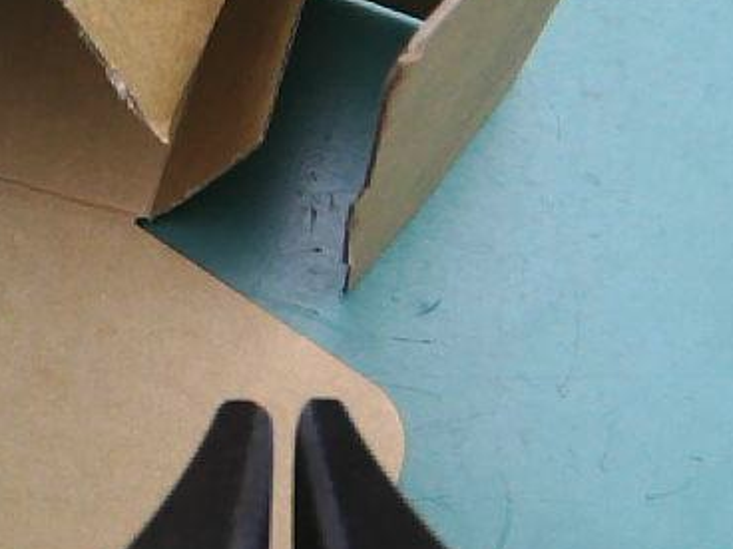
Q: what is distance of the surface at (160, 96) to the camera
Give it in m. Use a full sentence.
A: The depth of the surface at (160, 96) is 0.178 m.
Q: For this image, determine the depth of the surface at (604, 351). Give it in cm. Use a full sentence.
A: From the viewpoint of this photo, the surface at (604, 351) is 31.2 cm away.
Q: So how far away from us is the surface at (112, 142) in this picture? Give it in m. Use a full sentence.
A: The surface at (112, 142) sits 0.310 m from the camera.
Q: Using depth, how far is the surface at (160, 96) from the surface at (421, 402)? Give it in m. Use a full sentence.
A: The distance from the surface at (160, 96) to the surface at (421, 402) is 0.155 m.
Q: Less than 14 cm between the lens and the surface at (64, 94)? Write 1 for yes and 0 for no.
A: 0
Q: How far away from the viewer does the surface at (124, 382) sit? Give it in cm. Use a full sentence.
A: The surface at (124, 382) sits 29.5 cm from the camera.
